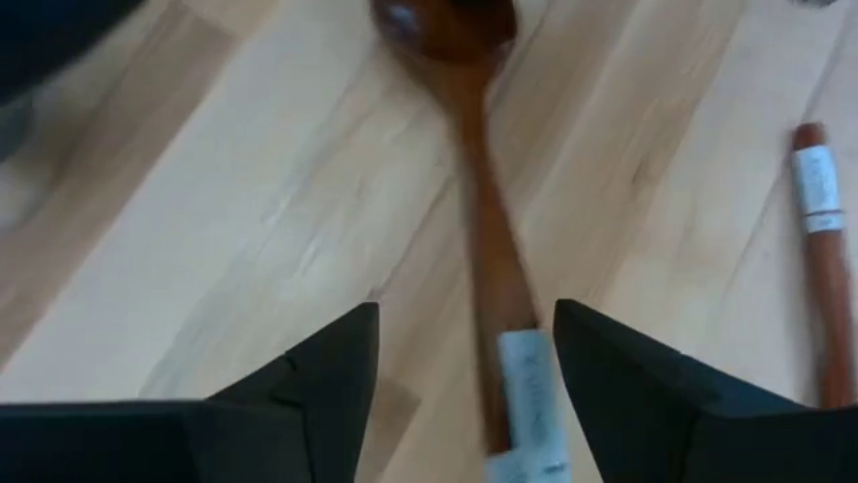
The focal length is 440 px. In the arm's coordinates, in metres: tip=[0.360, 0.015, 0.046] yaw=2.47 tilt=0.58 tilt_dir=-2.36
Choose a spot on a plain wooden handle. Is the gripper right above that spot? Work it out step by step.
Plain wooden handle: at (826, 242)
Where the gripper would land: (448, 329)
Offset right in the picture ≈ 0.154 m
Offset up in the picture ≈ 0.034 m
Picture right, in the arm's axes = (cos(yaw), sin(yaw)) = (cos(2.47), sin(2.47)) = (-0.783, 0.622)
Picture up, in the arm's axes = (-sin(yaw), cos(yaw)) = (-0.622, -0.783)
Move = offset right · picture right + offset up · picture up = 0.154 · (-0.783, 0.622) + 0.034 · (-0.622, -0.783) = (-0.142, 0.069) m
Target = tip + move = (0.360, 0.015) + (-0.142, 0.069) = (0.218, 0.084) m
Distance to move = √((-0.142)² + 0.069²) = 0.158 m
Lined up (within 0.02 m)? 0.158 ≥ 0.02, so no
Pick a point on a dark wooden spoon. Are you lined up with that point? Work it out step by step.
Dark wooden spoon: at (451, 34)
Where the gripper would land: (448, 329)
Offset right in the picture ≈ -0.003 m
Offset up in the picture ≈ 0.101 m
Picture right, in the arm's axes = (cos(yaw), sin(yaw)) = (cos(2.47), sin(2.47)) = (-0.783, 0.622)
Picture up, in the arm's axes = (-sin(yaw), cos(yaw)) = (-0.622, -0.783)
Move = offset right · picture right + offset up · picture up = -0.003 · (-0.783, 0.622) + 0.101 · (-0.622, -0.783) = (-0.060, -0.081) m
Target = tip + move = (0.360, 0.015) + (-0.060, -0.081) = (0.300, -0.066) m
Distance to move = √((-0.060)² + (-0.081)²) = 0.101 m
Lined up (within 0.02 m)? 0.101 ≥ 0.02, so no
